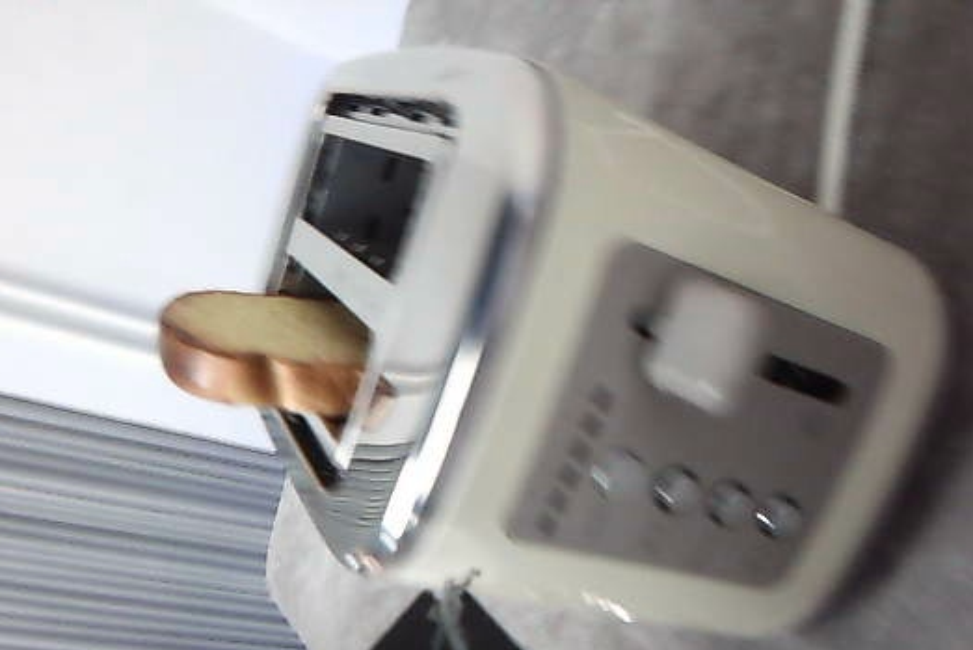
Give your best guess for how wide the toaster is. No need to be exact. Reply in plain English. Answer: Around 5 inches, I'd say.
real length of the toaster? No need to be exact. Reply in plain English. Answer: It's 11 inches long.
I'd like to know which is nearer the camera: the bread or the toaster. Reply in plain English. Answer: The toaster is in front.
